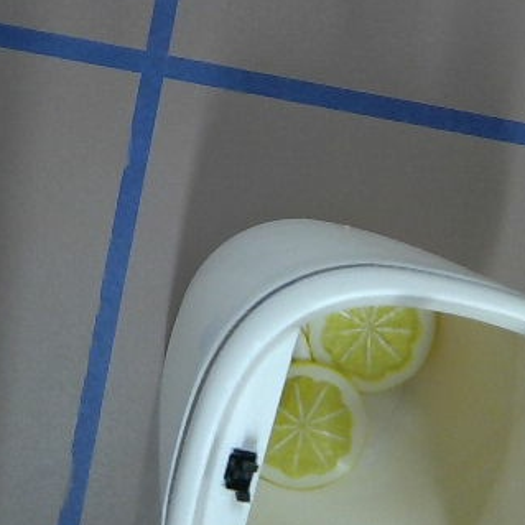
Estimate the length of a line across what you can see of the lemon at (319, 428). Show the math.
Physical size ≈ 5.5 cm
Endpoints: (303, 488), (335, 370)
Size in the image = sqrt((335 - 303)^2 + (488 - 370)^2) = 122 px
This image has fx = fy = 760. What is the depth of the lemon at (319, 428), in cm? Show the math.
Distance from the camera = focal length * physical size / size in the image = 760 * 5.5 / 122 = 34.3 cm
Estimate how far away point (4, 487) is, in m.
0.348
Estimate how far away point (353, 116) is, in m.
0.339
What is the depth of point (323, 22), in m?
0.334
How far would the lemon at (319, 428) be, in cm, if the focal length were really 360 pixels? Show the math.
Distance from the camera = focal length * physical size / size in the image = 360 * 5.5 / 122 = 16.2 cm
